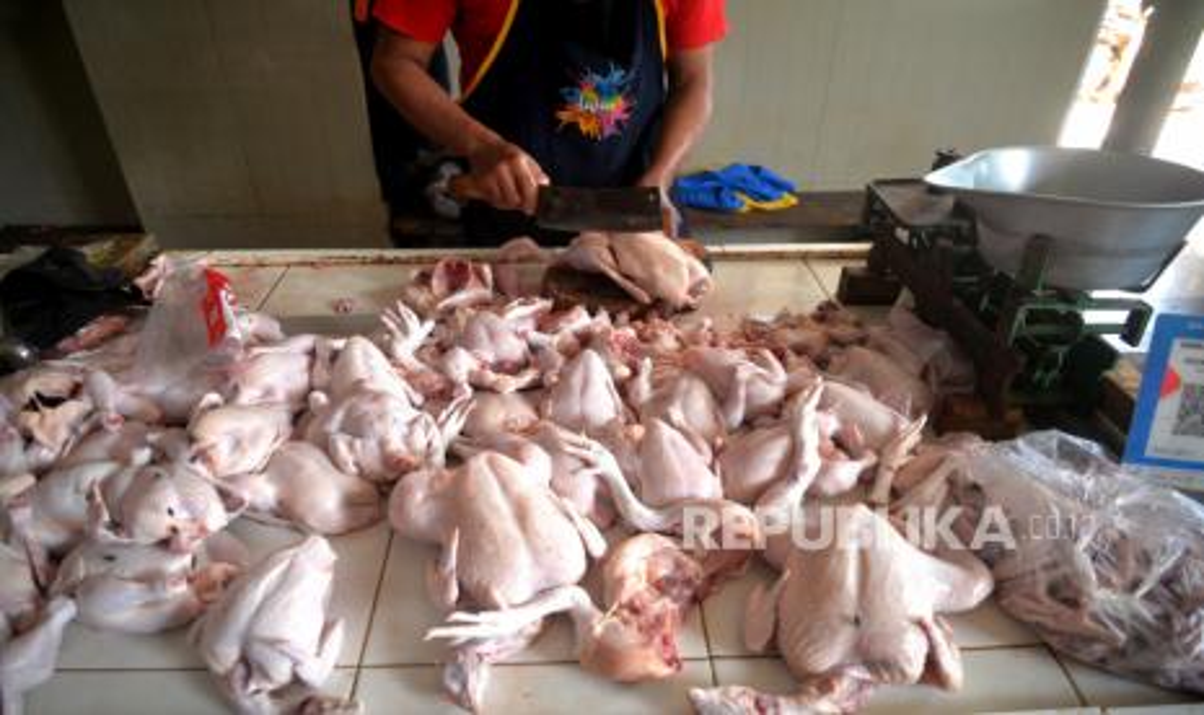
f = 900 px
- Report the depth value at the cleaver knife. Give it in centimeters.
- It's roughly 115.3 cm from the lens.
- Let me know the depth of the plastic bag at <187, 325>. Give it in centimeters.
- It's about 105.1 cm away.
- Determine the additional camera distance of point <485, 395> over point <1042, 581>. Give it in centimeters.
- Approximately 21.6 cm.
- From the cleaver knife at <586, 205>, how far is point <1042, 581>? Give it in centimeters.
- Approximately 66.7 cm.
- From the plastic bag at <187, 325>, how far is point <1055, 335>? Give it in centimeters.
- roughly 97.6 cm
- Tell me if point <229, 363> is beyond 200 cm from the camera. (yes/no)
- no
